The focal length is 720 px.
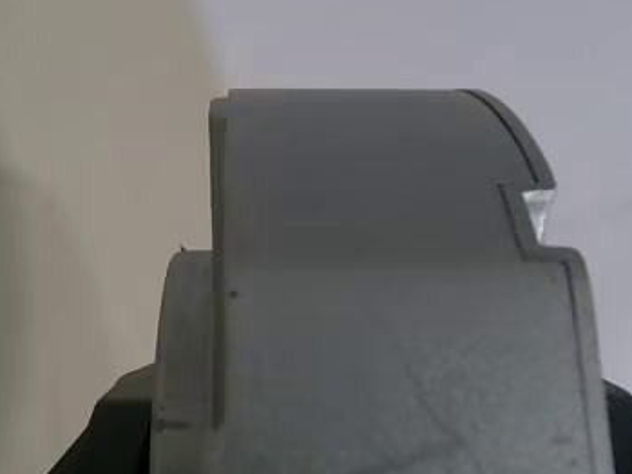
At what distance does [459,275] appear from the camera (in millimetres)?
64

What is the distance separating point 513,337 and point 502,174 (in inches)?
0.78

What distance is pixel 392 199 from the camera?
0.07 m

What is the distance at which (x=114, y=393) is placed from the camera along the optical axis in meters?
0.08

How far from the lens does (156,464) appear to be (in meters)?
0.06

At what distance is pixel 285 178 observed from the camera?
71 millimetres

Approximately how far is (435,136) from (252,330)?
0.03 meters

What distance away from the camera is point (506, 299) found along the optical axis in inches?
2.50

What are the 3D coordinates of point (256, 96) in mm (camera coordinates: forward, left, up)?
(82, 7, 16)

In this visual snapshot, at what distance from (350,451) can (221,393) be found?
12mm

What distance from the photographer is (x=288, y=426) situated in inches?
2.24

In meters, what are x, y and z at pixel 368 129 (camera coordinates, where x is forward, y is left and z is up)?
(0.079, -0.006, 0.011)

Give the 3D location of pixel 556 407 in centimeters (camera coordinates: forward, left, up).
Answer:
(6.0, -2.0, -1.5)

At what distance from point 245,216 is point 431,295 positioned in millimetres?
19

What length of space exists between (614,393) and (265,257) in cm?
4.6

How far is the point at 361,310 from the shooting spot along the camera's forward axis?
0.06 meters

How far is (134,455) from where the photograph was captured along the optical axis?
0.07m
